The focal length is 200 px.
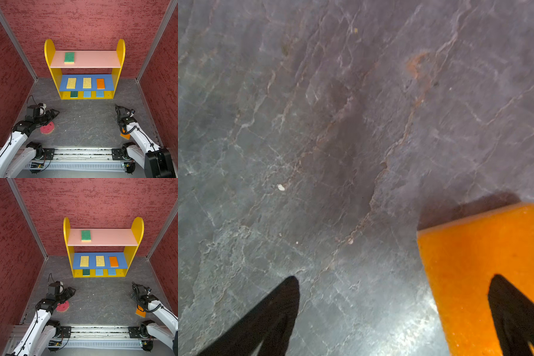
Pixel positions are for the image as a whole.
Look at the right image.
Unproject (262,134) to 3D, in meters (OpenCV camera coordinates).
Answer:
(-0.069, -0.032, 0.168)

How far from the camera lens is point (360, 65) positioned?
0.477 feet

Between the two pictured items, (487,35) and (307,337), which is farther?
(307,337)

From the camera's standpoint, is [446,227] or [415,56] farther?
[415,56]

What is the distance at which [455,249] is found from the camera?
0.350 ft

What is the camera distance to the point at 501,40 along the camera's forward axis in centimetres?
11.6

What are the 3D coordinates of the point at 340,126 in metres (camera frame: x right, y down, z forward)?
(-0.010, -0.035, 0.149)

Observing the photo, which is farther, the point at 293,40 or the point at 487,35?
the point at 293,40

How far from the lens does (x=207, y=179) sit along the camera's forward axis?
0.182 metres

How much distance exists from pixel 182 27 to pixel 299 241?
19.4 centimetres

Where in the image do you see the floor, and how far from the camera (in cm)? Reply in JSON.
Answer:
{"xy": [326, 123], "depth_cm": 15.3}

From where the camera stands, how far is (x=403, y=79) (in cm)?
13.6

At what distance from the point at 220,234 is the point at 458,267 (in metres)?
0.176

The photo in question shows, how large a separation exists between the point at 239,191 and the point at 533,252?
0.661 ft

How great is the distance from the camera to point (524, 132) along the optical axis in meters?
0.110

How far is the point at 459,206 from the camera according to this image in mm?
123

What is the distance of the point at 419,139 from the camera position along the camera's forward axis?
132 millimetres

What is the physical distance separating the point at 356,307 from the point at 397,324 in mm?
30
